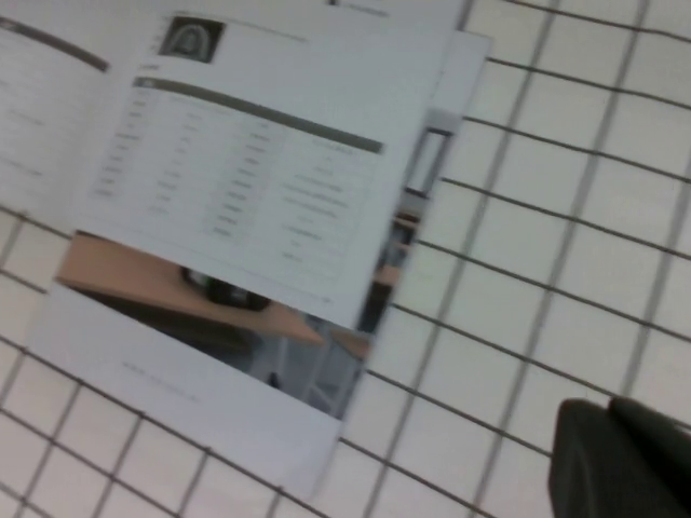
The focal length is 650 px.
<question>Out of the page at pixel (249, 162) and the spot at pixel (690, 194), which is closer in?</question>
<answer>the spot at pixel (690, 194)</answer>
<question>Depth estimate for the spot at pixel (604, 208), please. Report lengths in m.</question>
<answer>about 0.359 m</answer>
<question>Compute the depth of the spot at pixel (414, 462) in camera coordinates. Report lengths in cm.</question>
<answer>about 34.8 cm</answer>
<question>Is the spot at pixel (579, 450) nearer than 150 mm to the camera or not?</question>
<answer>yes</answer>
